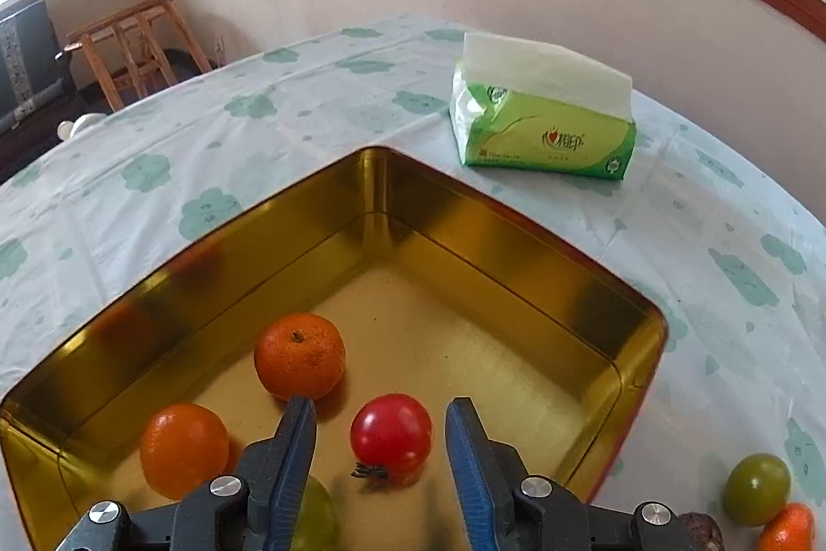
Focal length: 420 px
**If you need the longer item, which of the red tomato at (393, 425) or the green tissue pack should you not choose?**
The red tomato

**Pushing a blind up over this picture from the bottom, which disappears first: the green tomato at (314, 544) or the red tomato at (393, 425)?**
The green tomato

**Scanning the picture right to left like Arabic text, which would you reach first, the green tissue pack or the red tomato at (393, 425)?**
The green tissue pack

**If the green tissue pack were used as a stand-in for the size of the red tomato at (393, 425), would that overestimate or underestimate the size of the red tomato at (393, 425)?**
Overestimate

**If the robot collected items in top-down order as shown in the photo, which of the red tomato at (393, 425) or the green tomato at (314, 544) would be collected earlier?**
The red tomato

